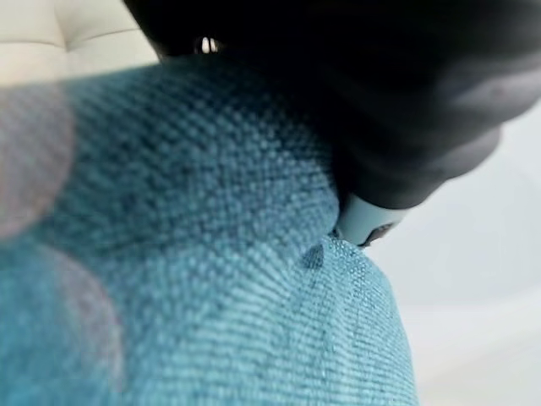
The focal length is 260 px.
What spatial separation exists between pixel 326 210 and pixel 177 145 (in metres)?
0.04

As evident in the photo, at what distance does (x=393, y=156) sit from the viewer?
0.06 m

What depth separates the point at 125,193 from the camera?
0.171ft

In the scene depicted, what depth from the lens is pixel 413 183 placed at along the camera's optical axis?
69mm

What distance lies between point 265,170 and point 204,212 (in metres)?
0.02

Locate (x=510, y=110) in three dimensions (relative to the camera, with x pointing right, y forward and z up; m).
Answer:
(0.044, 0.050, 0.020)

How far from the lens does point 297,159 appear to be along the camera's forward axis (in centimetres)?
6.5

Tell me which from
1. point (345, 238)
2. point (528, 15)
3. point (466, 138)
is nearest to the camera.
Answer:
point (528, 15)

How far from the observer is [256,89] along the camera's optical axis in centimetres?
6.1

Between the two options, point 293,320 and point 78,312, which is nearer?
point 78,312

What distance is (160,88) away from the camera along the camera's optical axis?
56mm

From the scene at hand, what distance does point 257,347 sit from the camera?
5.9 centimetres

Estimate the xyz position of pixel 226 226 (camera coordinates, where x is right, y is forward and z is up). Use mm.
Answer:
(-11, 57, -2)

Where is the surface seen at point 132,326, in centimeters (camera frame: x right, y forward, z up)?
(-2.6, 4.7, -1.9)

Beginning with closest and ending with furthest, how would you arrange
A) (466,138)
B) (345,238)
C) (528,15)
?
(528,15) < (466,138) < (345,238)

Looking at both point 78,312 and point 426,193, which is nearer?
point 78,312

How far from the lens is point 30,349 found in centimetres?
4.1

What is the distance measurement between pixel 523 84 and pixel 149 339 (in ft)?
0.26

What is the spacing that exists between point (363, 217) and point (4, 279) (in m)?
0.08

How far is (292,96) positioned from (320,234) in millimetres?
35

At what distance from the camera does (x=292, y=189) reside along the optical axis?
0.211 ft

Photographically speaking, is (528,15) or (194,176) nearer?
(528,15)

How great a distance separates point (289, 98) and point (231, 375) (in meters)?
0.06
